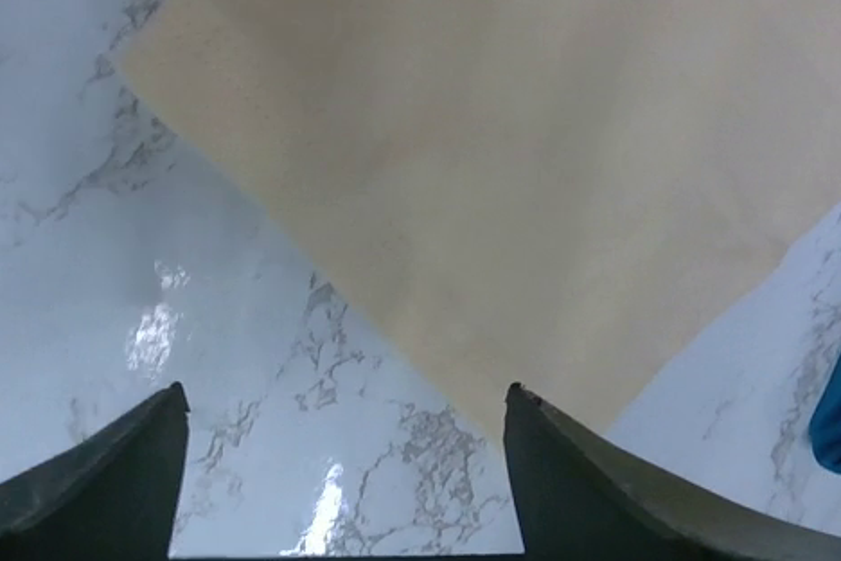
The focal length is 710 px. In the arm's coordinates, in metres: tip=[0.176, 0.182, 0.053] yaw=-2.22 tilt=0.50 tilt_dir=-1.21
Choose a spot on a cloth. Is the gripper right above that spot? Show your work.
Cloth: pixel (545, 112)
Spot straight below the gripper: (298, 317)
Error right in the image ≈ 0.068 m
Error up in the image ≈ 0.050 m
Image right, in the arm's axes = (cos(yaw), sin(yaw)) = (cos(-2.22), sin(-2.22)) = (-0.605, -0.797)
Image up, in the arm's axes = (-sin(yaw), cos(yaw)) = (0.797, -0.605)
Move = error right × image right + error up × image up = 0.068 × (-0.605, -0.797) + 0.050 × (0.797, -0.605) = (-0.001, -0.084) m
Target = tip + move = (0.176, 0.182) + (-0.001, -0.084) = (0.175, 0.098) m
Length of the move = √((-0.001)² + (-0.084)²) = 0.084 m
Lined up (within 0.02 m)? 0.084 ≥ 0.02, so no
